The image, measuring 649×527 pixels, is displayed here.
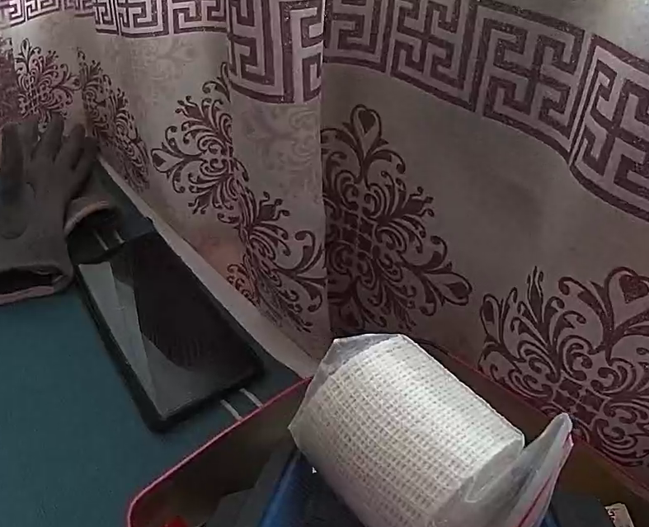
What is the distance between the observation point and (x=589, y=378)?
0.189 meters

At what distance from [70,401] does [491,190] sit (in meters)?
0.263

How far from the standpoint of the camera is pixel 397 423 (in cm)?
9.5

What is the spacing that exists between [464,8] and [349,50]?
0.220ft

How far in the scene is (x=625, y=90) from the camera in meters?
0.129

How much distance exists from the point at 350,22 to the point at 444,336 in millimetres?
174

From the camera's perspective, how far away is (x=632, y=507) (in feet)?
0.618

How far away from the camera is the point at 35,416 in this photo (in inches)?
10.41

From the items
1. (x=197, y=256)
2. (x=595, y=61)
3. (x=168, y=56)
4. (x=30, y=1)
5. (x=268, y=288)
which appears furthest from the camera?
(x=30, y=1)

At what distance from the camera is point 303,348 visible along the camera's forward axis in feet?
1.008

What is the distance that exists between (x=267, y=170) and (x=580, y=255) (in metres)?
0.134

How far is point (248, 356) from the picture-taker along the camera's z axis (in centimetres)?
30.3

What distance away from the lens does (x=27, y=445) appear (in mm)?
248

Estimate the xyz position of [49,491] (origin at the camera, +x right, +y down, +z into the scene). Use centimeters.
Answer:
(-15.6, 11.6, 22.8)

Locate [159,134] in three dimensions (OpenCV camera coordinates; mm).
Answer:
(-124, -96, 355)

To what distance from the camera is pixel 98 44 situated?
1.173 feet

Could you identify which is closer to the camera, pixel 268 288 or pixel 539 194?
pixel 539 194

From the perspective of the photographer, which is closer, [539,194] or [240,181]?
[539,194]

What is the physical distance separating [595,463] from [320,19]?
9.03 inches

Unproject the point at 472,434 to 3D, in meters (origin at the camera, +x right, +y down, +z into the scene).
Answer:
(0.028, 0.033, 0.090)

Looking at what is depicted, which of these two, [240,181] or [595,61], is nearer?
[595,61]

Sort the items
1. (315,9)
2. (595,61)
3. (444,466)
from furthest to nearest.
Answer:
(315,9) > (595,61) > (444,466)

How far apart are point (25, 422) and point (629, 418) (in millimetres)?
327
